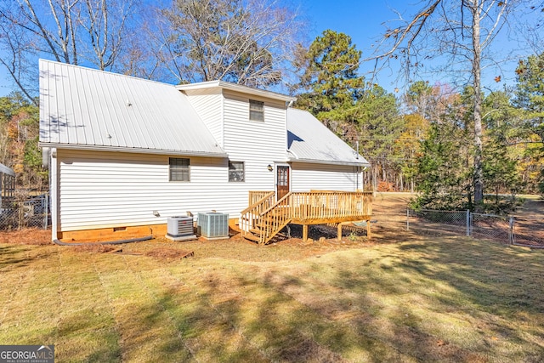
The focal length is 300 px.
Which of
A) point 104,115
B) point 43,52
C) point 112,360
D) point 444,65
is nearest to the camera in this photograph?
point 112,360

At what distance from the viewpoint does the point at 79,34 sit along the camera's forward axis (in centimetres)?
1959

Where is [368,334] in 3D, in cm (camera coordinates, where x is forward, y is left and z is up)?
(341, -110, -174)

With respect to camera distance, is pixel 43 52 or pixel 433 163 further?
pixel 43 52

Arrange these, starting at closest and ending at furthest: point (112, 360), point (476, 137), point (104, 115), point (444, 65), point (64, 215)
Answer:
point (112, 360) < point (444, 65) < point (64, 215) < point (104, 115) < point (476, 137)

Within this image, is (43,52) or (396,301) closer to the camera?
(396,301)

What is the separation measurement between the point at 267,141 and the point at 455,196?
32.5 feet

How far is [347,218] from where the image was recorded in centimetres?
1024

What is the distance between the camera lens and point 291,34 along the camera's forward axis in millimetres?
20500

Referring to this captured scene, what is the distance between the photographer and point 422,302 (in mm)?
4469

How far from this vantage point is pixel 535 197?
106ft

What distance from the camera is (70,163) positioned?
8219 mm

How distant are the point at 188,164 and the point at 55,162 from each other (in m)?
3.68

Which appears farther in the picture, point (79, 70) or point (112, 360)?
point (79, 70)

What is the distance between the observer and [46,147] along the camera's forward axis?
25.3 feet

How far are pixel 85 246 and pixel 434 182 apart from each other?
1496 centimetres

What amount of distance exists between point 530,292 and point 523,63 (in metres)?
3.61

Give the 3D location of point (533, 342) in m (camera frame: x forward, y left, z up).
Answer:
(3.24, -2.83, -1.74)

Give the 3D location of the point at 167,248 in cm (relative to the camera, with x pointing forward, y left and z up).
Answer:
(789, 277, -177)

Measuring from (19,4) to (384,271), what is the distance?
77.2 ft

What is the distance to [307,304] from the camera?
14.1 feet

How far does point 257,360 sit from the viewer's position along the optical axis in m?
2.90

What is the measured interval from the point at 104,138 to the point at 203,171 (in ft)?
10.5
